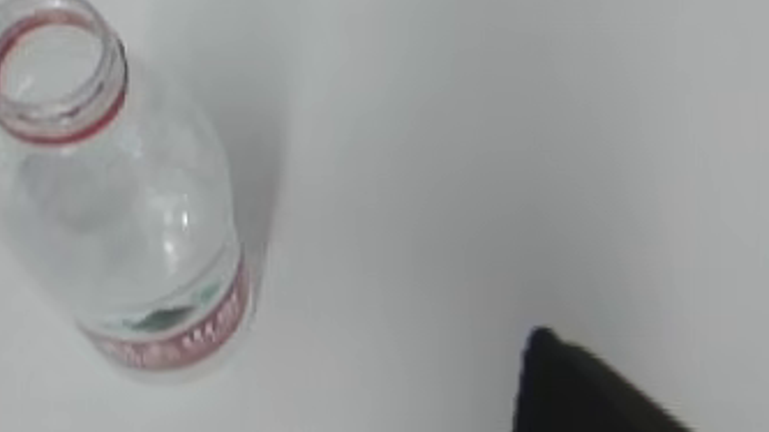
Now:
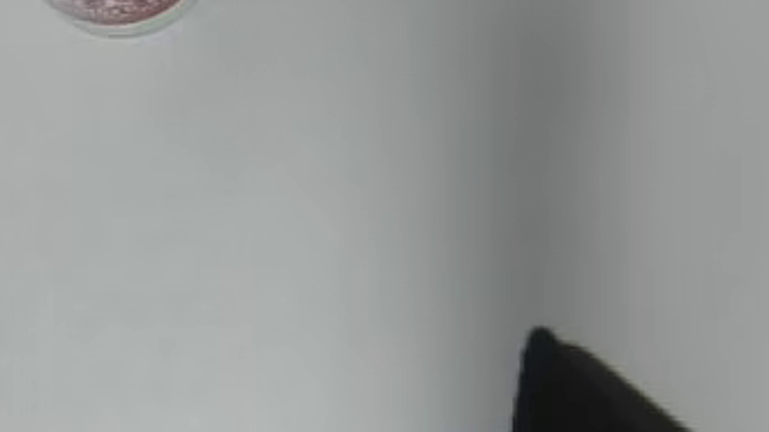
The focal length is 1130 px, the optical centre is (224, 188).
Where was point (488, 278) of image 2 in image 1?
out of view
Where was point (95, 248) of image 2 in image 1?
out of view
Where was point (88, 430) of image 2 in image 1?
out of view
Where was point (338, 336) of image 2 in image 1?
out of view
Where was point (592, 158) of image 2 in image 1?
out of view
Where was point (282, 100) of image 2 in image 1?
out of view
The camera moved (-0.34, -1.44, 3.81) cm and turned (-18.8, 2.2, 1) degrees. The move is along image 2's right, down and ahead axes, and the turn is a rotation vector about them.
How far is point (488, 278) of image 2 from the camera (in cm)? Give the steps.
In image 1: out of view, so can't triangulate
Depth by eye ≈ 38.4 cm
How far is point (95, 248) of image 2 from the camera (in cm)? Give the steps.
In image 1: out of view, so can't triangulate
Depth by eye ≈ 39.2 cm
